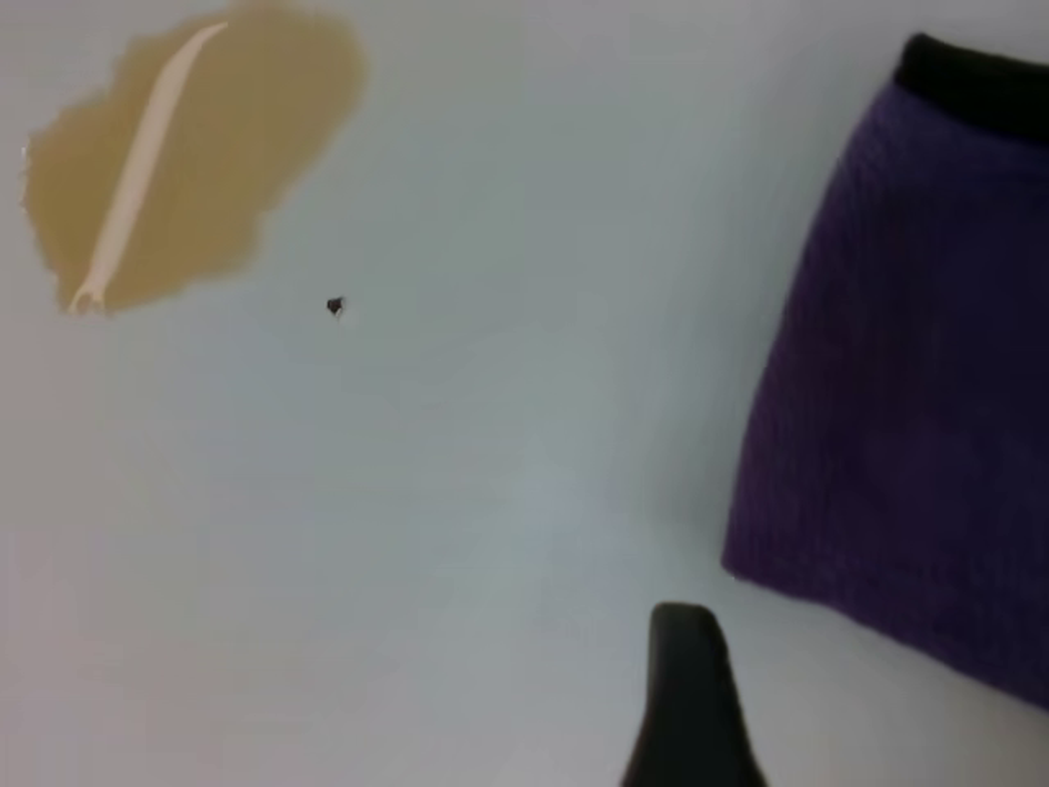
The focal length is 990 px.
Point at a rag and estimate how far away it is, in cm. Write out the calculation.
Position in the image: (902, 377)
Edges: (885, 87), (885, 633)
Size in the image = 633 − 87 = 546 px
Actual size ≈ 11.0 cm
Depth = focal length × actual size / size in the image = 990 × 11.0 / 546 = 19.9 cm
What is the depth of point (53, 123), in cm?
24.4
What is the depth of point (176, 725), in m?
0.244
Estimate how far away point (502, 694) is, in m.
0.230
